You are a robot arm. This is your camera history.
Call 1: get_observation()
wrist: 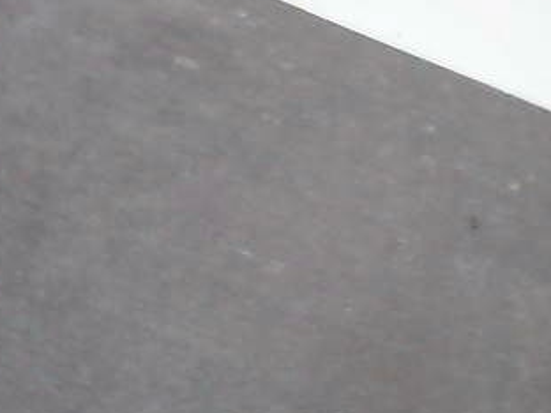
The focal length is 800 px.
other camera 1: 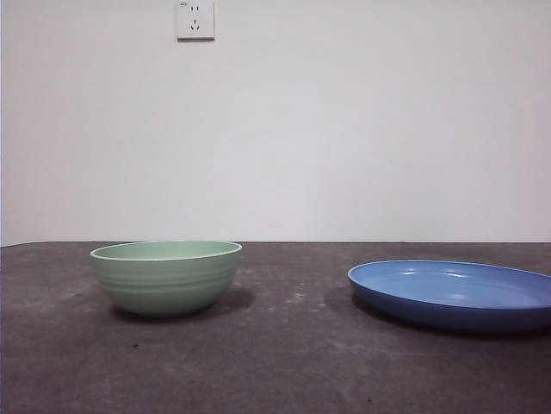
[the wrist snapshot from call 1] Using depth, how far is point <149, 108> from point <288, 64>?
6.3 in
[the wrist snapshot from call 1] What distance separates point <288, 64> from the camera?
23.3 in
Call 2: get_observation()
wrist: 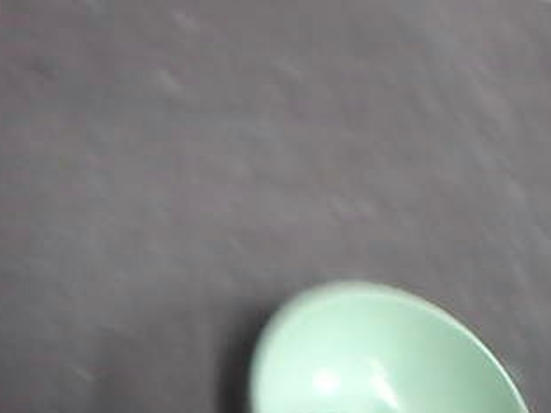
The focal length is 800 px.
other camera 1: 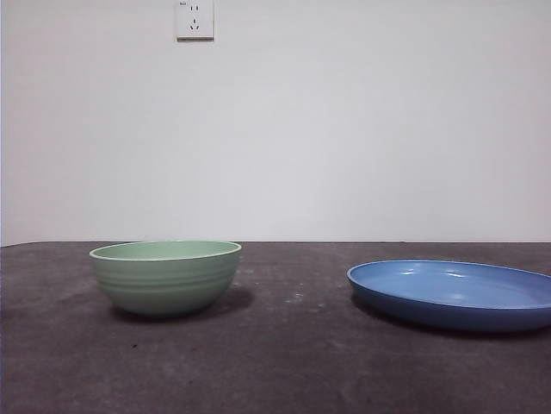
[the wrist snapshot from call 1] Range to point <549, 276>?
17.5 in
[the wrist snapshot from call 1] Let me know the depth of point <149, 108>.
18.2 in
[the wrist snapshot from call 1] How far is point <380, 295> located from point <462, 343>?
1.7 in
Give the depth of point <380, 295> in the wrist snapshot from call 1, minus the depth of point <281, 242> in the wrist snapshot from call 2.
-3.3 in
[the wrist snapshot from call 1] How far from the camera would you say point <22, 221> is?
13.4 in
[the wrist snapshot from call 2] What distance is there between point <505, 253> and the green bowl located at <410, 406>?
6.9 in
